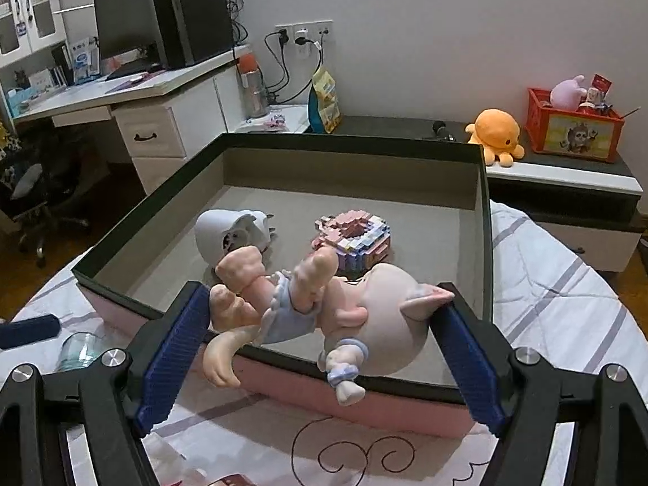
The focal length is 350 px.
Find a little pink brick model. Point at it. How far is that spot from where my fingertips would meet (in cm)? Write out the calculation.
Where the fingertips would meet: at (319, 292), depth ≈ 12.9 cm
Little pink brick model: at (357, 234), depth ≈ 25.6 cm
Ahead = object depth - fingertip depth = 25.6 - 12.9 = 12.7 cm
Right of the fingertips ≈ 2.9 cm
Down from the fingertips ≈ -0.9 cm
Distance = √(ahead² + right² + down²) = √(12.7² + 2.9² + (-0.9)²) = 13.1 cm
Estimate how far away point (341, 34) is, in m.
1.19
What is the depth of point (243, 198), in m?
0.36
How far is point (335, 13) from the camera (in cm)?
114.5
